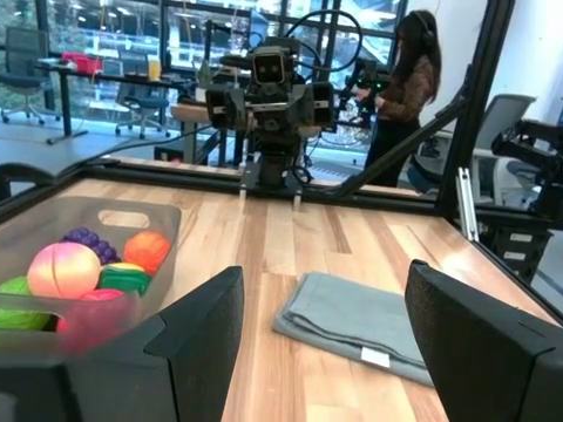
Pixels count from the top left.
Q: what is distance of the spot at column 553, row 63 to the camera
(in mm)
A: About 3762 millimeters.
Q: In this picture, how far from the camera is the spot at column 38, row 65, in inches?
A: Its depth is about 170.3 inches.
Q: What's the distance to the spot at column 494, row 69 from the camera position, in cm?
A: It's 70.4 centimeters away.
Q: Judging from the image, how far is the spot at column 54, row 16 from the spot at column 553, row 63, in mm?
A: That's roughly 5371 millimeters.
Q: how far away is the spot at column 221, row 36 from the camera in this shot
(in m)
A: Roughly 4.338 meters from the viewpoint.
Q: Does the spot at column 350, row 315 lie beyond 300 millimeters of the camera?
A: Yes.
